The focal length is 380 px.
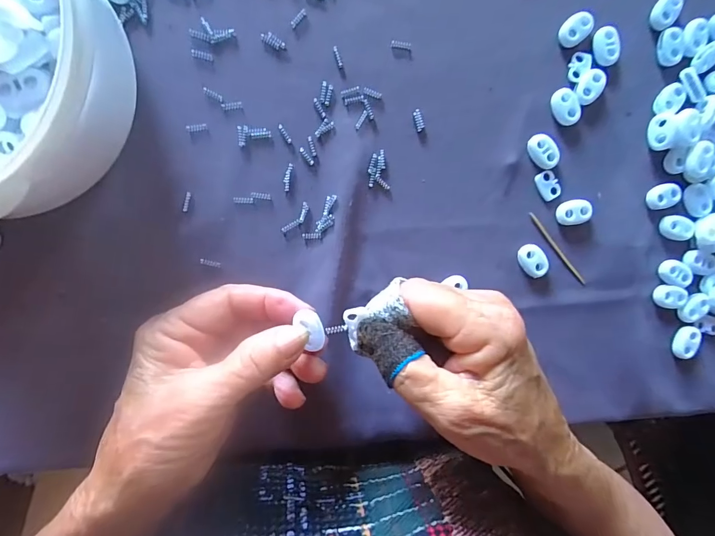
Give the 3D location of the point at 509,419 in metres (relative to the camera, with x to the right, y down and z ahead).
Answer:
(0.065, 0.065, 0.165)

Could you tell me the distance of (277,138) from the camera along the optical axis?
0.23 m

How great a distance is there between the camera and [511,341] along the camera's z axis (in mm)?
162

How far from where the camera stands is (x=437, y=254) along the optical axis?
0.792 feet

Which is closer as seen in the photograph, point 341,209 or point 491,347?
point 491,347

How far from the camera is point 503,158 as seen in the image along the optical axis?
242 mm

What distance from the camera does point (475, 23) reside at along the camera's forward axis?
0.23 metres

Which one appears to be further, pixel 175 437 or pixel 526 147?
pixel 526 147

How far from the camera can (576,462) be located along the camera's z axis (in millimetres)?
188

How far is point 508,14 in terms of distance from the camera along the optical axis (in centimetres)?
23.4

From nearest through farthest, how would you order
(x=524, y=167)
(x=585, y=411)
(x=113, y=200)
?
(x=113, y=200), (x=524, y=167), (x=585, y=411)

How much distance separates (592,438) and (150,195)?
544mm

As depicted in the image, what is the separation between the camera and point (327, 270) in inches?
9.20

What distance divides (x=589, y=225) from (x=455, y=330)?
0.15m

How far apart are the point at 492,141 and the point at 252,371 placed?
0.637 feet

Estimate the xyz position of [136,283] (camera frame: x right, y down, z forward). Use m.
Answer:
(-0.131, 0.009, 0.229)

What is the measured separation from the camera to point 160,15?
217mm

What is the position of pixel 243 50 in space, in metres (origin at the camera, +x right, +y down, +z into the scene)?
(-0.066, -0.126, 0.222)

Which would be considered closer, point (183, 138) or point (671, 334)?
point (183, 138)

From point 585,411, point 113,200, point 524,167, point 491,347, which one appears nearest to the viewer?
point 491,347

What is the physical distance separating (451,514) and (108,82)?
0.898 ft

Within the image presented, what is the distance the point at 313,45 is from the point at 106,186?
0.472 ft

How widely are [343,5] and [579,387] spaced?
292 millimetres
